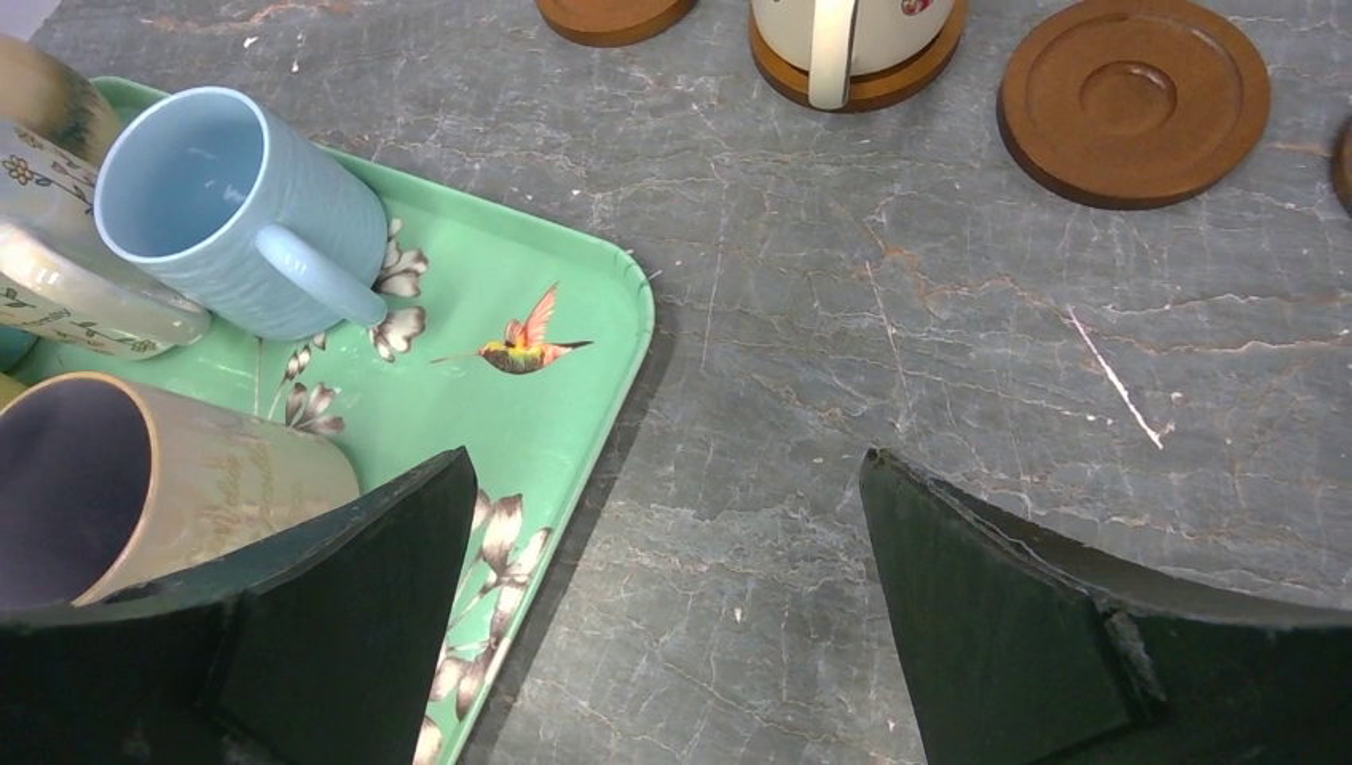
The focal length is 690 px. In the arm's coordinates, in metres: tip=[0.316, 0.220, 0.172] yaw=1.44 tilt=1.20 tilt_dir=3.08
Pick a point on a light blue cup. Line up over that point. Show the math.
Light blue cup: pixel (185, 198)
Spot straight below the gripper: (739, 534)
Offset right in the picture ≈ -0.269 m
Offset up in the picture ≈ 0.166 m
Picture right, in the arm's axes = (cos(yaw), sin(yaw)) = (cos(1.44), sin(1.44)) = (0.130, 0.991)
Picture up, in the arm's axes = (-sin(yaw), cos(yaw)) = (-0.991, 0.130)
Move = offset right × picture right + offset up × picture up = -0.269 × (0.130, 0.991) + 0.166 × (-0.991, 0.130) = (-0.199, -0.245) m
New position = tip + move = (0.316, 0.220) + (-0.199, -0.245) = (0.117, -0.025) m
Distance to move = √((-0.199)² + (-0.245)²) = 0.316 m
Lined up before moving (within 0.02 m)? 0.316 ≥ 0.02, so no
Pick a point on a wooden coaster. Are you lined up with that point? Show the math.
Wooden coaster: pixel (1134, 102)
Spot straight below the gripper: (739, 534)
Offset right in the picture ≈ 0.190 m
Offset up in the picture ≈ 0.190 m
Picture right, in the arm's axes = (cos(yaw), sin(yaw)) = (cos(1.44), sin(1.44)) = (0.130, 0.991)
Picture up, in the arm's axes = (-sin(yaw), cos(yaw)) = (-0.991, 0.130)
Move = offset right × picture right + offset up × picture up = 0.190 × (0.130, 0.991) + 0.190 × (-0.991, 0.130) = (-0.164, 0.213) m
New position = tip + move = (0.316, 0.220) + (-0.164, 0.213) = (0.152, 0.433) m
Distance to move = √((-0.164)² + 0.213²) = 0.269 m
Lined up (within 0.02 m)? 0.269 ≥ 0.02, so no
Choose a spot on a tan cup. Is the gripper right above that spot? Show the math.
Tan cup: pixel (125, 490)
Spot straight below the gripper: (739, 534)
Offset right in the picture ≈ -0.251 m
Offset up in the picture ≈ 0.016 m
Picture right, in the arm's axes = (cos(yaw), sin(yaw)) = (cos(1.44), sin(1.44)) = (0.130, 0.991)
Picture up, in the arm's axes = (-sin(yaw), cos(yaw)) = (-0.991, 0.130)
Move = offset right × picture right + offset up × picture up = -0.251 × (0.130, 0.991) + 0.016 × (-0.991, 0.130) = (-0.048, -0.247) m
New position = tip + move = (0.316, 0.220) + (-0.048, -0.247) = (0.268, -0.027) m
Distance to move = √((-0.048)² + (-0.247)²) = 0.252 m
Lined up (within 0.02 m)? 0.252 ≥ 0.02, so no
